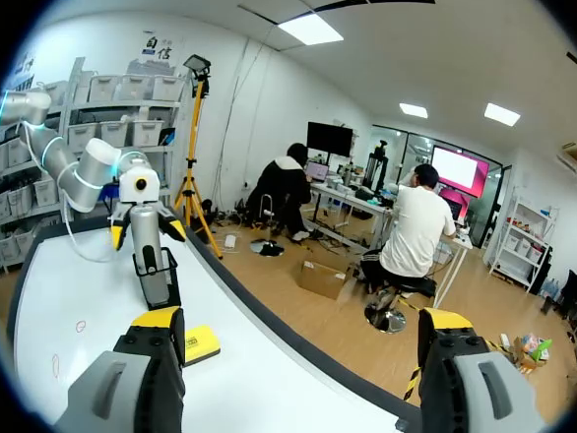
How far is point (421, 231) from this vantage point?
1.129 m

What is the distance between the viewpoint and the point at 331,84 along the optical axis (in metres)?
3.606

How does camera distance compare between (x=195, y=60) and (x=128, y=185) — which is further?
(x=195, y=60)

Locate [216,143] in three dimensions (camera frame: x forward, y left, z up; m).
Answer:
(2.522, 0.967, 0.971)

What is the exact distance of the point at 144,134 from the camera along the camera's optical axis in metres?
1.406

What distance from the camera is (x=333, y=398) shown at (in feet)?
0.699

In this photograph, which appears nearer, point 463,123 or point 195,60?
point 195,60

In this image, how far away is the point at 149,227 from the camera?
273 mm

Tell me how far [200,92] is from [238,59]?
4.212 feet

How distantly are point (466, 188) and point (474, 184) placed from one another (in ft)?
0.310

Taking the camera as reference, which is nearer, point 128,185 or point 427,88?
point 128,185

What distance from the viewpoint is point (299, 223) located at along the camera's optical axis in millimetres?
2553

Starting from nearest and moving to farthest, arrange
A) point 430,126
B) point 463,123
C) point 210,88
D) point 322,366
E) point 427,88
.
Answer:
point 322,366
point 210,88
point 427,88
point 463,123
point 430,126

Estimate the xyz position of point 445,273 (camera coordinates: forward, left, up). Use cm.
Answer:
(225.6, -222.4, -79.9)

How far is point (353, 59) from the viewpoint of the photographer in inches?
95.84

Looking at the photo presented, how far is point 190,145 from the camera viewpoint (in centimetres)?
167.1

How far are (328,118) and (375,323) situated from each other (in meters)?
3.820

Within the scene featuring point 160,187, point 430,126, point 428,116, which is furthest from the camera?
point 430,126

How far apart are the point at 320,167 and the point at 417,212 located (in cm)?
128.7

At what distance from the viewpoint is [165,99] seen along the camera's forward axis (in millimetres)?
1428

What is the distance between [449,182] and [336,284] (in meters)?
1.445

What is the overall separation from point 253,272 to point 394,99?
14.029 ft

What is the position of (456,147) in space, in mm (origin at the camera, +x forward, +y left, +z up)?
(3772, -4211, 1818)
